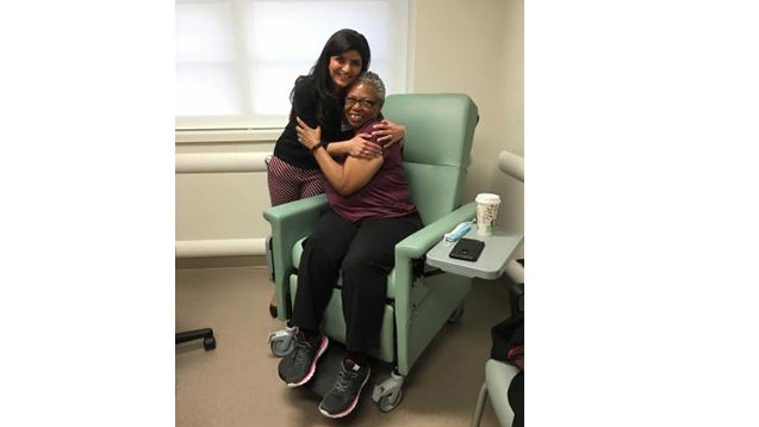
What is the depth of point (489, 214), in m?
1.38
